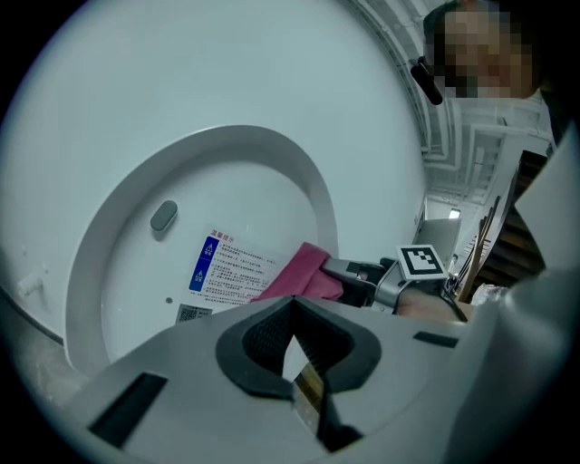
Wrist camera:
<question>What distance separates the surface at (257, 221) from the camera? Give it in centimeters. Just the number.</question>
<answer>21.6</answer>
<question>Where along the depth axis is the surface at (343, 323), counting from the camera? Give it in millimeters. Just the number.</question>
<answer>63</answer>
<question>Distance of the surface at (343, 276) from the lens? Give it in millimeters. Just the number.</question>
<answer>194</answer>
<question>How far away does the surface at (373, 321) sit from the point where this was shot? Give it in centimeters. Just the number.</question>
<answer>6.3</answer>
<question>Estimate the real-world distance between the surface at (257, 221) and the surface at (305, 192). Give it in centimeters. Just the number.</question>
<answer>12.1</answer>
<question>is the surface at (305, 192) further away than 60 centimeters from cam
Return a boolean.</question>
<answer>false</answer>
